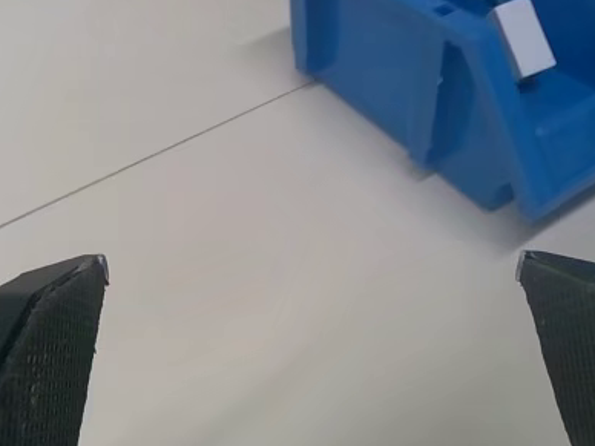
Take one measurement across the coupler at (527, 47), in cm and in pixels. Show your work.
Physical span ~ 3.6 cm
Edge pixels: (508, 2), (538, 73)
Apparent span = sqrt((538 - 508)**2 + (73 - 2)**2) = 77 px
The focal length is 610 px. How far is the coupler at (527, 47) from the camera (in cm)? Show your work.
Distance from the camera = focal length * physical span / apparent span = 610 * 3.6 / 77 = 28.5 cm
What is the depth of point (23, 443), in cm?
6.8
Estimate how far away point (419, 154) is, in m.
0.26
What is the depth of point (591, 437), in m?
0.08
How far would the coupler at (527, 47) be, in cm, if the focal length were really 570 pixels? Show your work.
Distance from the camera = focal length * physical span / apparent span = 570 * 3.6 / 77 = 26.6 cm
